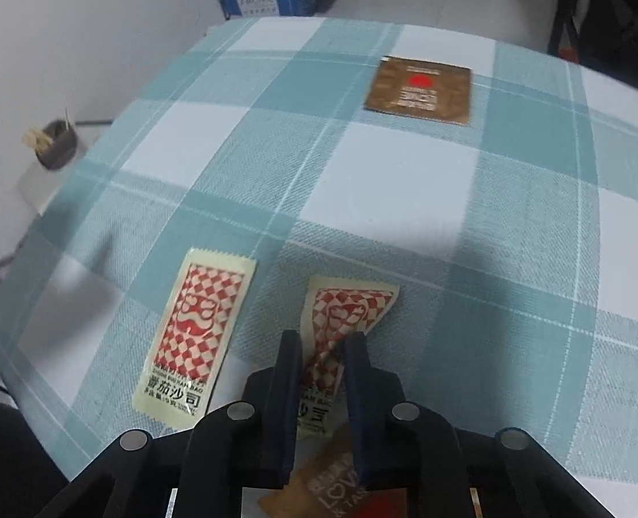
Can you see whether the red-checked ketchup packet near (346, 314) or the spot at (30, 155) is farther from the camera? spot at (30, 155)
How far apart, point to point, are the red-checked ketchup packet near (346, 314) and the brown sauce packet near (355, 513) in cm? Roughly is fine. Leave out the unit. 8
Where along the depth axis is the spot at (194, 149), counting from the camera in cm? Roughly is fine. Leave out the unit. 21
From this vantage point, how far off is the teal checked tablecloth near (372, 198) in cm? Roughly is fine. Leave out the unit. 16
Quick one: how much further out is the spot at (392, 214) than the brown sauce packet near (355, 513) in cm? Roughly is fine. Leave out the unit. 6
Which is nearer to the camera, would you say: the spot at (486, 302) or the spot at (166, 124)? spot at (486, 302)
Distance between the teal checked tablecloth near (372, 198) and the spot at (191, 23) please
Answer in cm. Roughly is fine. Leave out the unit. 118
